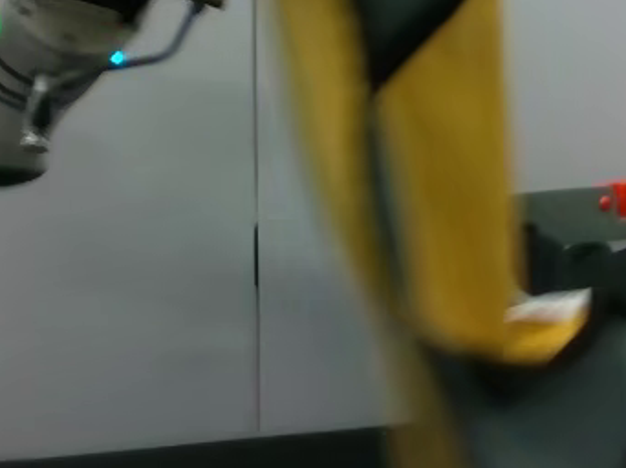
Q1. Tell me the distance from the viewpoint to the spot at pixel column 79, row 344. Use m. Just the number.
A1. 0.792

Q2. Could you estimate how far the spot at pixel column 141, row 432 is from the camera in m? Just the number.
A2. 0.815

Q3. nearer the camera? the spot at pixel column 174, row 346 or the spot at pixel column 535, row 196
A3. spot at pixel column 535, row 196

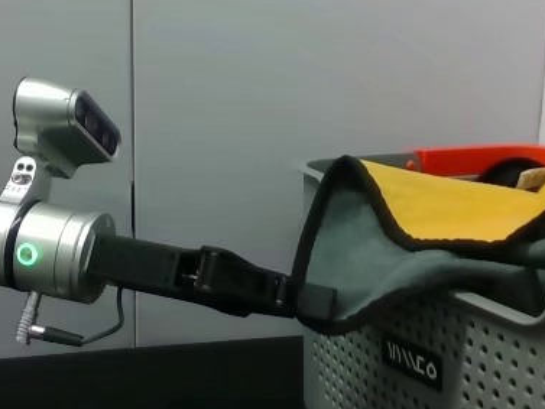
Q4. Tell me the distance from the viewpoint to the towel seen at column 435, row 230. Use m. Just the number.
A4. 0.523

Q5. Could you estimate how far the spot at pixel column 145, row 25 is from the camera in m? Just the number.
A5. 0.746

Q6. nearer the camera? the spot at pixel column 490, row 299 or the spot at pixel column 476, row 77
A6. spot at pixel column 490, row 299

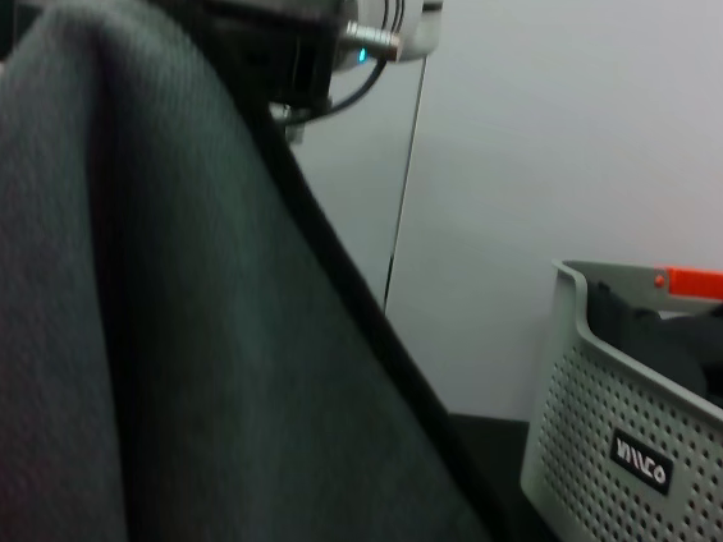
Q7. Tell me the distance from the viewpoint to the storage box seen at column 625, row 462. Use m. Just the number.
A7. 0.494

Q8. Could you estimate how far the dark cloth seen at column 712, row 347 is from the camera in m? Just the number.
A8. 0.531

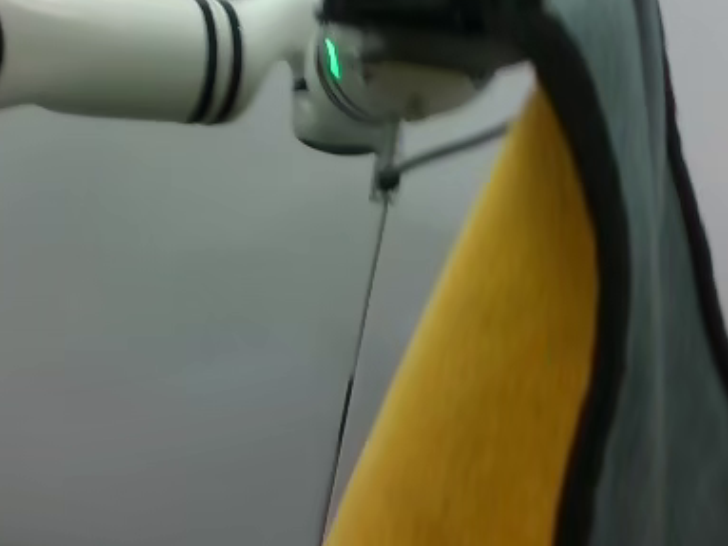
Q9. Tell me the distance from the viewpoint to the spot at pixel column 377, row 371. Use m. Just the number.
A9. 0.804

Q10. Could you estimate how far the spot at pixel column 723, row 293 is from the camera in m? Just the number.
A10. 0.826

